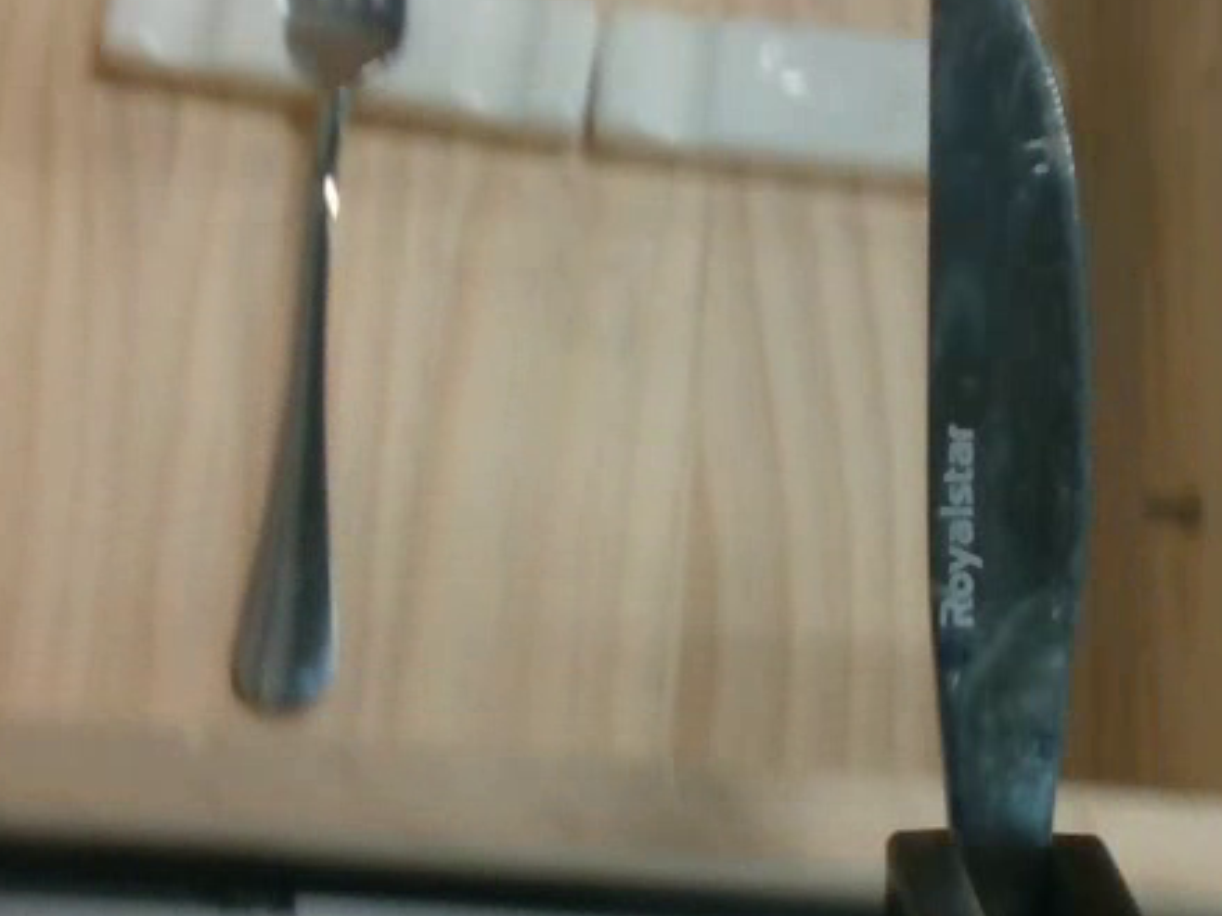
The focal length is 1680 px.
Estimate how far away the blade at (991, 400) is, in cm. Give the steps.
Real size: about 1.6 cm
Edges: (928, 400), (1086, 400)
Size in pixels = 1086 - 928 = 158 px
Depth = focal length * real size / size in pixels = 1680 * 1.6 / 158 = 17.0 cm
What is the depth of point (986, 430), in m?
0.174
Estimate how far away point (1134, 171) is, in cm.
41.3
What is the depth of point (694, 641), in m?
0.382
